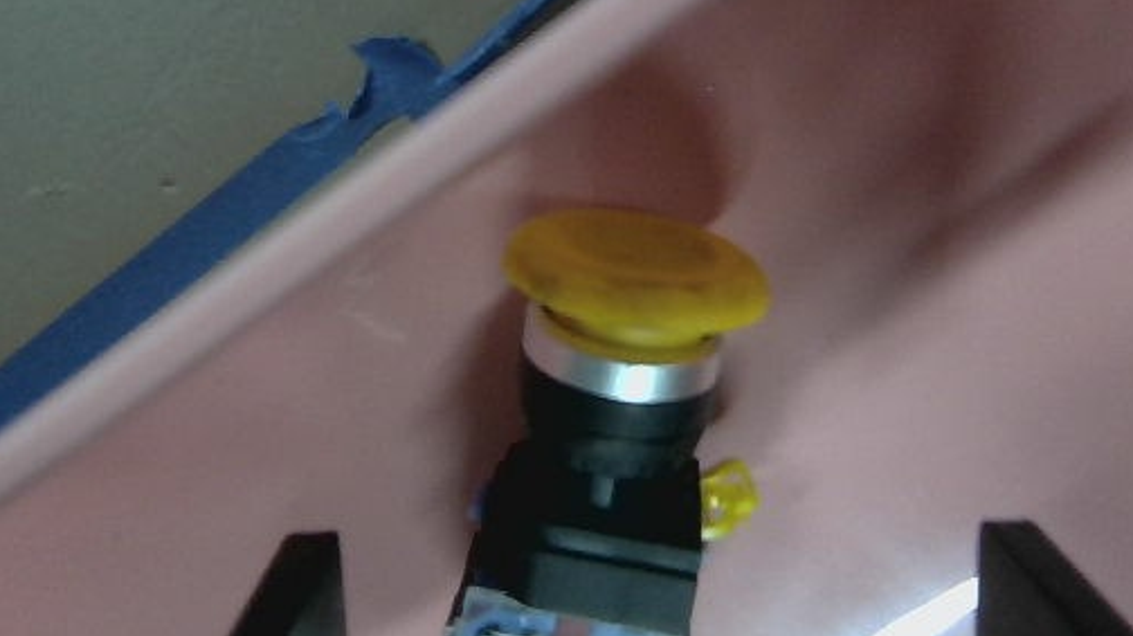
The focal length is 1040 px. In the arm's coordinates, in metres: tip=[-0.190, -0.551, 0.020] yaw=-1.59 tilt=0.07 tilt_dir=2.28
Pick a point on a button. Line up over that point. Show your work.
Button: pixel (612, 421)
Going straight down, the gripper lands at: (653, 552)
Gap right in the picture ≈ -0.005 m
Gap up in the picture ≈ 0.026 m
Picture right, in the arm's axes = (cos(yaw), sin(yaw)) = (cos(-1.59), sin(-1.59)) = (-0.019, -1.000)
Picture up, in the arm's axes = (-sin(yaw), cos(yaw)) = (1.000, -0.019)
Move = gap right × picture right + gap up × picture up = -0.005 × (-0.019, -1.000) + 0.026 × (1.000, -0.019) = (0.026, 0.005) m
New position = tip + move = (-0.190, -0.551) + (0.026, 0.005) = (-0.164, -0.546) m
Distance to move = √(0.026² + 0.005²) = 0.026 m
Lined up before the move (within 0.02 m)? 0.026 ≥ 0.02, so no
